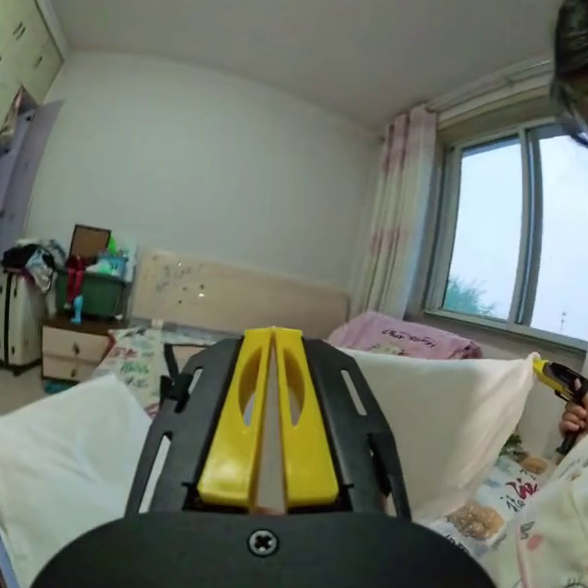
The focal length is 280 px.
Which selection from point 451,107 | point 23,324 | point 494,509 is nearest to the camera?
point 494,509

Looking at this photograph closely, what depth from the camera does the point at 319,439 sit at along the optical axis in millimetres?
72

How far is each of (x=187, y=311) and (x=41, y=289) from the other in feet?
4.62

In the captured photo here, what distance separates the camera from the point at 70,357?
5.795 ft

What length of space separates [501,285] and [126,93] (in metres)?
4.28

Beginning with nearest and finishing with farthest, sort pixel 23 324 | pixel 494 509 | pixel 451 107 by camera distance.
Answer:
pixel 494 509 < pixel 23 324 < pixel 451 107

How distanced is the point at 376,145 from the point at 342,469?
4153mm

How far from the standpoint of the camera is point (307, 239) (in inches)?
126.17

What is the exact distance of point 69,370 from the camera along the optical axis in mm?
1778

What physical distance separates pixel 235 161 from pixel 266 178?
15.11 inches

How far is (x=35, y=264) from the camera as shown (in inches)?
69.74

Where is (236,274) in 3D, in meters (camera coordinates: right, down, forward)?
(-0.584, -0.204, 2.843)

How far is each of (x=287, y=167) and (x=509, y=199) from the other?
92.47 inches

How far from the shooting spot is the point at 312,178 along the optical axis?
3.17 metres

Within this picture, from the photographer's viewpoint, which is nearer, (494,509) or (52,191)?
(494,509)

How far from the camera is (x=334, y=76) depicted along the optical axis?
2602 millimetres

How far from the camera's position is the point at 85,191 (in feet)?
7.51

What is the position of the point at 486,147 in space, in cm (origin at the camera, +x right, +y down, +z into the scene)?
(208.5, -161.9, 243.0)

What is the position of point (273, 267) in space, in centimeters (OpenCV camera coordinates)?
(-22.1, -29.1, 307.2)

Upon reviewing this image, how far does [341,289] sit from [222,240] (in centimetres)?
152.9

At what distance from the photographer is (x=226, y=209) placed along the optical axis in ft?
9.32

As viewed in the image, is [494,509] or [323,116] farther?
[323,116]
